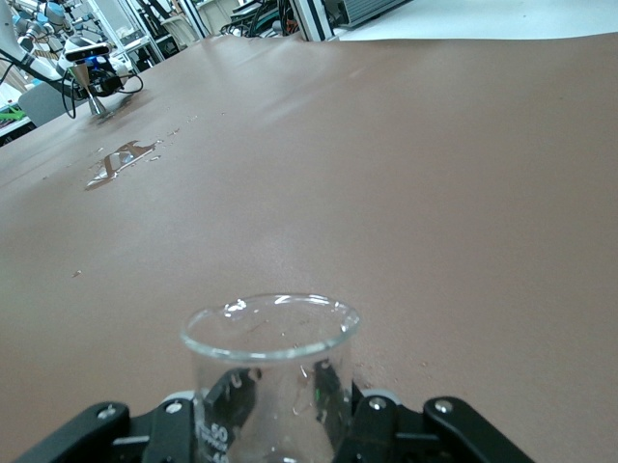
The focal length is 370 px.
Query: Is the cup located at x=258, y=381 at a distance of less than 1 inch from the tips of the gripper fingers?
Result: No
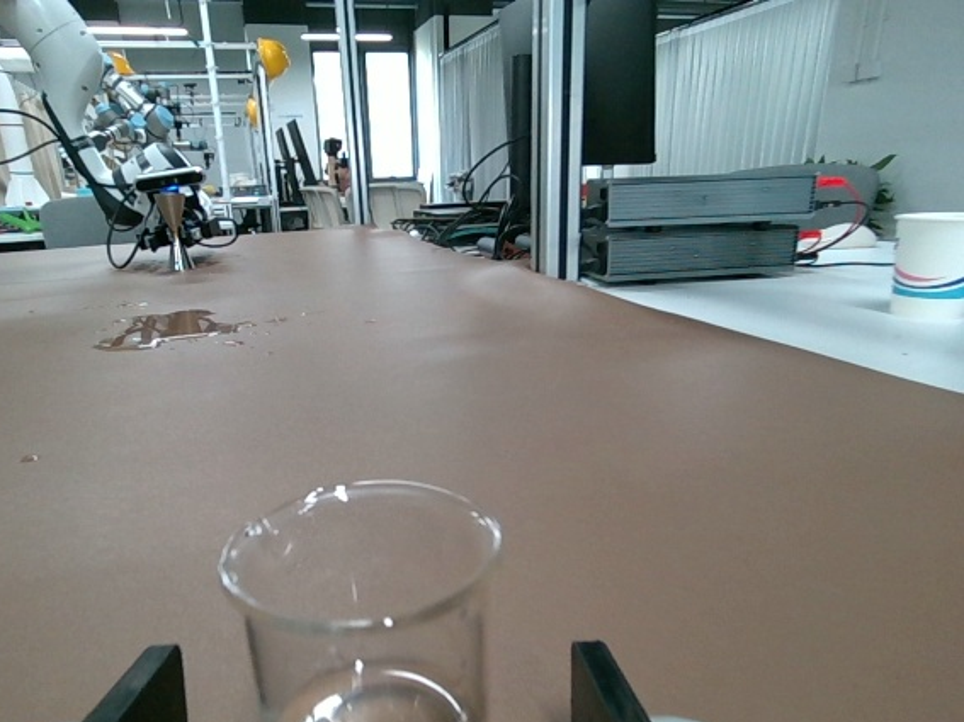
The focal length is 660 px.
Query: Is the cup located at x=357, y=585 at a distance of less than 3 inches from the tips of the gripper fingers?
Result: Yes
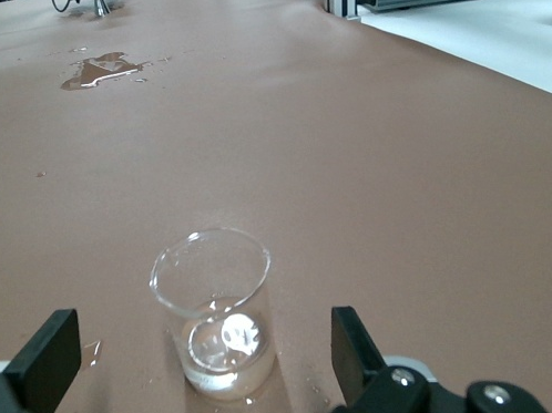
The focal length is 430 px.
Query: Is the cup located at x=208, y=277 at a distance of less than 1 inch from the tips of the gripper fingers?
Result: No
